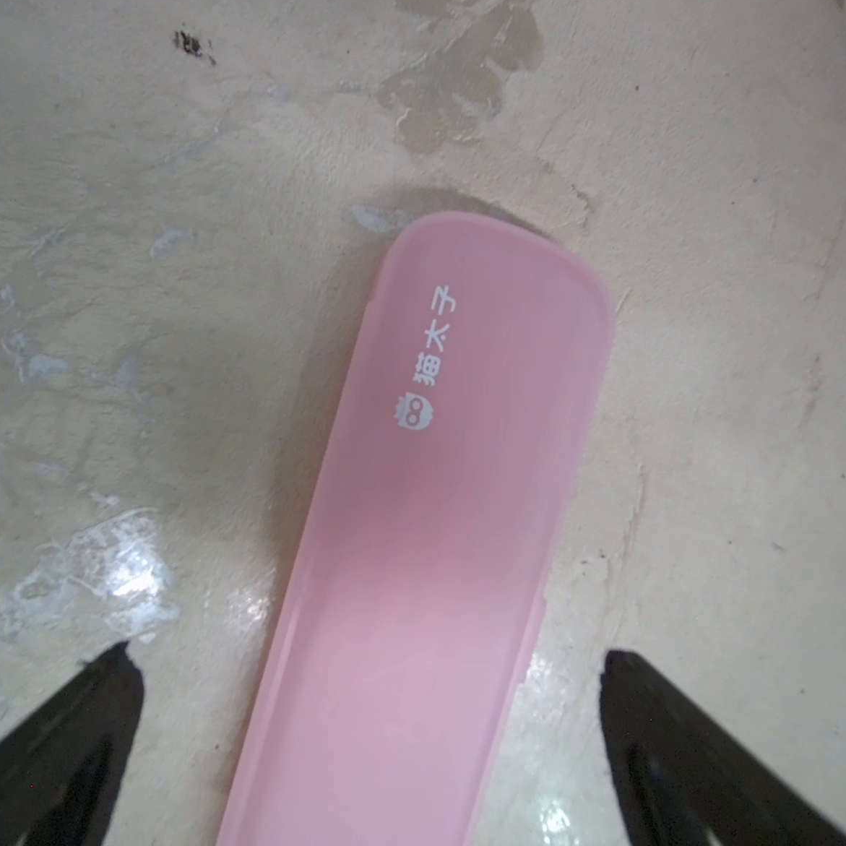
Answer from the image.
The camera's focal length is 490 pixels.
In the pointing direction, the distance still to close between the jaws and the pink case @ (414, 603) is 3.6 cm.
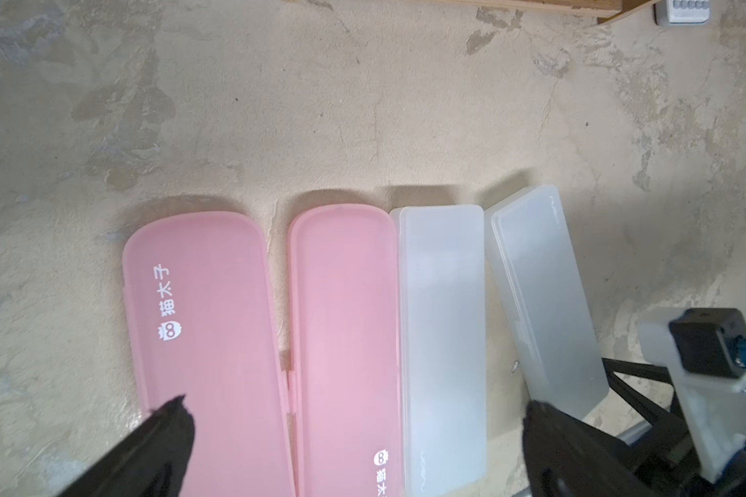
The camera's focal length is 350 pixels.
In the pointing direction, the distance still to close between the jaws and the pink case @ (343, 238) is 13.6 cm.
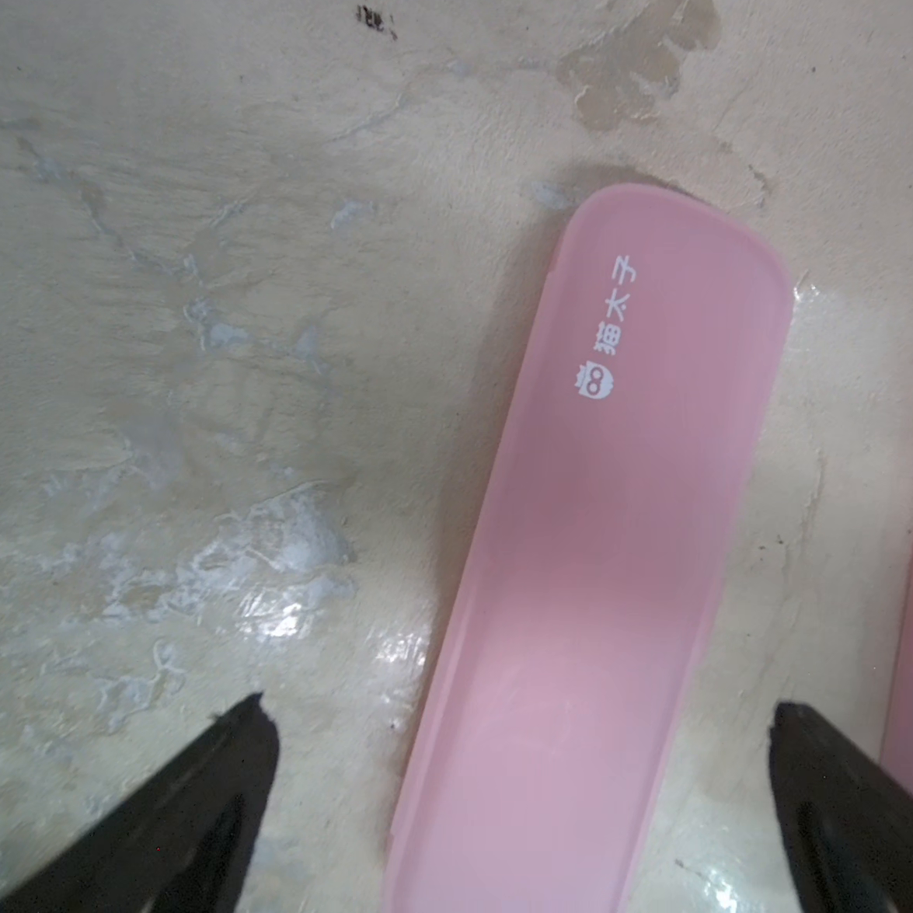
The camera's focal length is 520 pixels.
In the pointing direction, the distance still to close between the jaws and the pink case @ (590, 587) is 5.1 cm.
